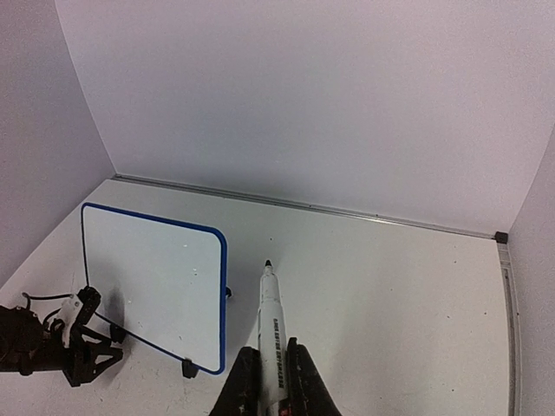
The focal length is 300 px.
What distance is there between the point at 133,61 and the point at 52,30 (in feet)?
1.081

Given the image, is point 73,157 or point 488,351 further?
point 73,157

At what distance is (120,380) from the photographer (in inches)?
15.34

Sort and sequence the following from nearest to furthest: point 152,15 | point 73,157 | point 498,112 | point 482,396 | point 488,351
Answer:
point 482,396
point 488,351
point 498,112
point 152,15
point 73,157

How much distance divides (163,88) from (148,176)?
1.063 feet

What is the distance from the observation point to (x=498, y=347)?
1.121 ft

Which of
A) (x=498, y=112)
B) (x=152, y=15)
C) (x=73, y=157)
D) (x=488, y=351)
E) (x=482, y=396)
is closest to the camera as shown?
(x=482, y=396)

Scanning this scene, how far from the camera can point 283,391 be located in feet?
0.246

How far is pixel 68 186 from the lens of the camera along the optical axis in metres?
0.772

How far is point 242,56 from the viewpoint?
1.694 feet

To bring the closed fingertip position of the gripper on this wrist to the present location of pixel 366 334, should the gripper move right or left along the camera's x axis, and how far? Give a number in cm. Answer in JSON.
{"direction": "right", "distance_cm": 14.4}

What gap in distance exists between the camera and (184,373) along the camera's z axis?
378 mm

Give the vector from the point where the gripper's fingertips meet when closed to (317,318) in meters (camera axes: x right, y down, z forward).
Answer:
(0.073, 0.123, 0.357)

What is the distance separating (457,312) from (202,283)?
1.326 ft

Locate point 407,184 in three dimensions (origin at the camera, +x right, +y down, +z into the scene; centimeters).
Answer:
(27.1, -4.9, 55.2)

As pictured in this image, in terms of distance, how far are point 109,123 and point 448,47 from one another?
0.876m

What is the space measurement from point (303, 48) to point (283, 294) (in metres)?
0.425

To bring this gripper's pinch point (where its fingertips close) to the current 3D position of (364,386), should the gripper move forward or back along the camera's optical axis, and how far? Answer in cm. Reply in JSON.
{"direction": "forward", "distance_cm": 26.0}

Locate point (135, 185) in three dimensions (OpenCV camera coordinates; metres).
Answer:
(-0.408, -0.072, 0.839)

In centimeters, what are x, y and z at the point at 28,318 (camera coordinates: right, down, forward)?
(-29.0, 13.1, 25.9)

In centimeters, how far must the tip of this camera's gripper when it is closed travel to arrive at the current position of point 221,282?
25.9

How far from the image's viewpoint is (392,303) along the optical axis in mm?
448

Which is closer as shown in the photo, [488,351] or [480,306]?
[488,351]

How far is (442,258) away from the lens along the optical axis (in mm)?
495

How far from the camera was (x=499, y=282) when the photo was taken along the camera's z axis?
0.429 metres

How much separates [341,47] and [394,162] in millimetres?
237

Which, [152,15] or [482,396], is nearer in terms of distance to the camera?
[482,396]
